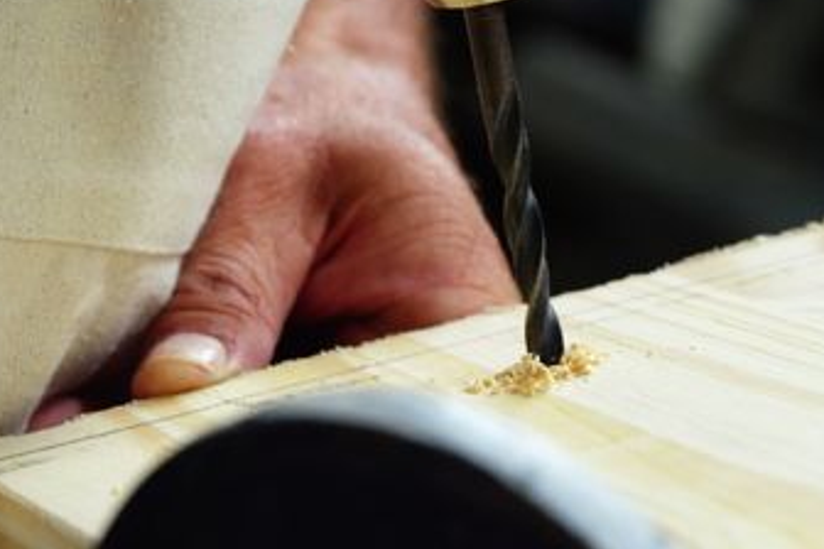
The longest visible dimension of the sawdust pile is 29mm.
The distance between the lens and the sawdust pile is 537mm.
